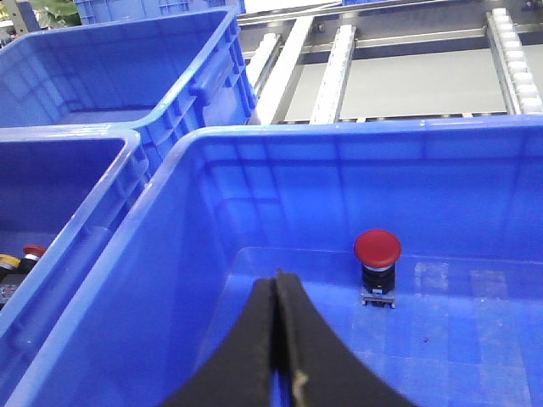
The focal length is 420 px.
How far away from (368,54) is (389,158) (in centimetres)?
65.4

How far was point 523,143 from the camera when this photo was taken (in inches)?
12.37

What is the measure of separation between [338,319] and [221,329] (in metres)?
0.114

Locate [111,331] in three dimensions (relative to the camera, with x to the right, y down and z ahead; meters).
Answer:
(-0.106, 0.093, 0.285)

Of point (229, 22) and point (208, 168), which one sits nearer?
point (208, 168)

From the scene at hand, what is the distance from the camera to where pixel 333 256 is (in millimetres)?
451

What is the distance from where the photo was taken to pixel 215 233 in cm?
43.5

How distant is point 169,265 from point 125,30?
0.507 metres

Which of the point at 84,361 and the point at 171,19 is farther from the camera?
the point at 171,19

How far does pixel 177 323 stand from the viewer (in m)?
0.363

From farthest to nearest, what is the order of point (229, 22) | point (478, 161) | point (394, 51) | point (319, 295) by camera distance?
1. point (394, 51)
2. point (229, 22)
3. point (319, 295)
4. point (478, 161)

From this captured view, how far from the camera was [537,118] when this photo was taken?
30.7cm

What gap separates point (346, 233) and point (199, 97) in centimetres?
24.3

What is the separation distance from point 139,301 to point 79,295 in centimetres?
4.9

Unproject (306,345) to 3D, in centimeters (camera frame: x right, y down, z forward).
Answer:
(0.7, 2.9, 7.9)

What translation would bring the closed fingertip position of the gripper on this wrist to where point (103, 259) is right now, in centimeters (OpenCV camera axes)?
(-11.9, 1.4, 18.0)

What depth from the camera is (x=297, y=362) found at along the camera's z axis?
2.89 inches

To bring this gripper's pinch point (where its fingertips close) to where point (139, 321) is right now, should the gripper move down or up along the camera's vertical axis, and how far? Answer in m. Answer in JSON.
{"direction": "down", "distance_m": 0.063}

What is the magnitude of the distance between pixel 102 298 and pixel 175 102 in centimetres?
25.8

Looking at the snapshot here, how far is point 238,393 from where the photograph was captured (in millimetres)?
64

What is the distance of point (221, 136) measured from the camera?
0.381 meters

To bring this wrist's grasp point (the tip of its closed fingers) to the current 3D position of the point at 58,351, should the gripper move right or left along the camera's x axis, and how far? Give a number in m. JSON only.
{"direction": "left", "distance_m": 0.125}

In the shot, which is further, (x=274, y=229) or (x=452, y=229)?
(x=274, y=229)

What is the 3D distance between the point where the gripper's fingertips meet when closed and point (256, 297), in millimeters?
20

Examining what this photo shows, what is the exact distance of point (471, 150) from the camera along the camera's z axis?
1.075 ft

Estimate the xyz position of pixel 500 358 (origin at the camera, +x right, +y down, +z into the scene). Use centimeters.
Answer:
(18.9, 13.4, 34.4)

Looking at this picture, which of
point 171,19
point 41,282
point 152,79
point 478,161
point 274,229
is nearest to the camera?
point 41,282
